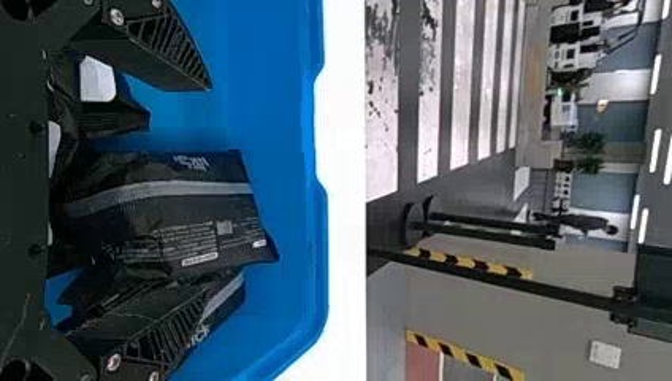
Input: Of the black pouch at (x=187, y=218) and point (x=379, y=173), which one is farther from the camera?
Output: point (x=379, y=173)
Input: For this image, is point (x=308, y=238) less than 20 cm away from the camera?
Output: No
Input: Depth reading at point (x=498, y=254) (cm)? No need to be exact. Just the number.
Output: 230
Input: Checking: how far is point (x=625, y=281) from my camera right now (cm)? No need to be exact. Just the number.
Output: 191
